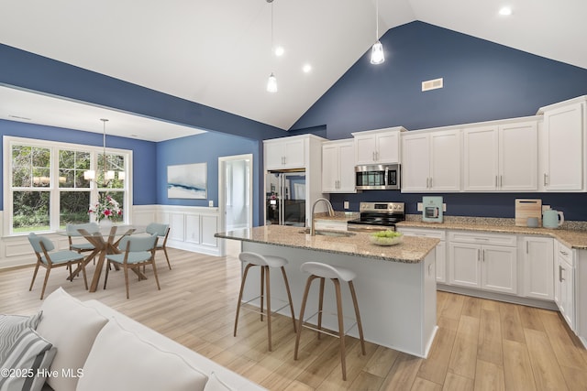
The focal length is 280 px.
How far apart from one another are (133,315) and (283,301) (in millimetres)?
1713

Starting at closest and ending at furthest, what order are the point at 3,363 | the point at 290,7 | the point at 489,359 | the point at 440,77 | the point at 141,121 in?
the point at 3,363 → the point at 489,359 → the point at 290,7 → the point at 440,77 → the point at 141,121

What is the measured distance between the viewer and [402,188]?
14.5 ft

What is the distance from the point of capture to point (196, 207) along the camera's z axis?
21.6 feet

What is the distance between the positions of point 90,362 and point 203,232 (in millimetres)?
5387

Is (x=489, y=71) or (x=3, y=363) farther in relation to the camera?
(x=489, y=71)

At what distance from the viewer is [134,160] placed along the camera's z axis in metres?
7.10

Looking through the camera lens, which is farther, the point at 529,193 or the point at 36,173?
the point at 36,173

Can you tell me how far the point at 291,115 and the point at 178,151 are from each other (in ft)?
10.7

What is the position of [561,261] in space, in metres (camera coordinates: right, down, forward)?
(2.77, 0.68, 2.89)

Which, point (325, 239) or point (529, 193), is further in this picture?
point (529, 193)

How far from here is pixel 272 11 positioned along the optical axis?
3387 mm

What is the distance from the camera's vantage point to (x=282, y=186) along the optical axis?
523 centimetres

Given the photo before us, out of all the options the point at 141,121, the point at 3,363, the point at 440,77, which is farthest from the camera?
the point at 141,121

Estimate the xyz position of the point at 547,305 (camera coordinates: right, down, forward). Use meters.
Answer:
(2.98, 1.29, 3.28)

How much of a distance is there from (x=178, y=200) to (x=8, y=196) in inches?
119

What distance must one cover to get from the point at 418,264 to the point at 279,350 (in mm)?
1402

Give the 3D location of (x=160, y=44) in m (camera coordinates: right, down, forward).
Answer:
(-1.49, -1.70, 3.15)

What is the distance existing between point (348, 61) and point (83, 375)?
5.29 m

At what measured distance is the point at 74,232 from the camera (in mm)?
4496

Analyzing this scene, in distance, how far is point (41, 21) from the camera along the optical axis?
253 centimetres

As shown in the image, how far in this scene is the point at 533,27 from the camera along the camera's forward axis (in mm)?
3158

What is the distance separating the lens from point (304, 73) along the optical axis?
184 inches
